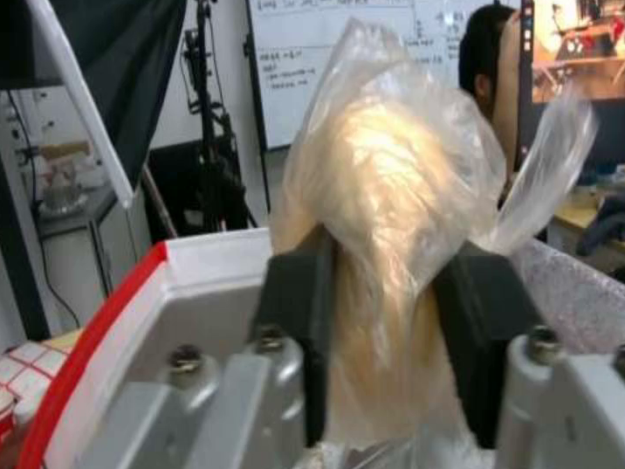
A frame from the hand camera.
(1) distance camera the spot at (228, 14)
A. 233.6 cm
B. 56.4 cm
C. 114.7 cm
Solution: A
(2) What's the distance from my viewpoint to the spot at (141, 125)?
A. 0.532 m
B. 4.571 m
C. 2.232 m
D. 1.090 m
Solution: D
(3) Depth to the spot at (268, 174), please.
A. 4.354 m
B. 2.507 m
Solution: B
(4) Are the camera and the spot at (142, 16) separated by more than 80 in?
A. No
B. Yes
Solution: A
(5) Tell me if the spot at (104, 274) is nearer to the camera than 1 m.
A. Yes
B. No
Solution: B
